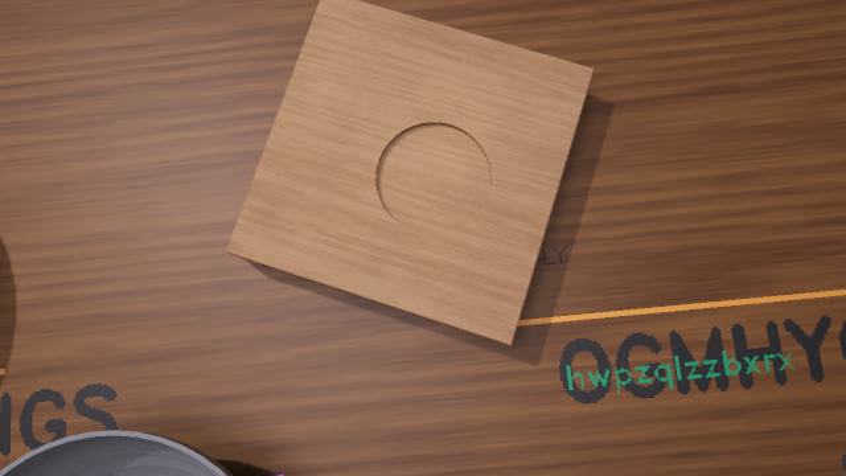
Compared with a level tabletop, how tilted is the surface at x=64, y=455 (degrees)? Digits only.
65

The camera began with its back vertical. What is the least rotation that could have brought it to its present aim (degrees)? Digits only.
81

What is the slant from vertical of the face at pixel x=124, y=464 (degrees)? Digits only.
42

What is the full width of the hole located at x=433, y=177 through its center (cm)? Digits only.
4.5

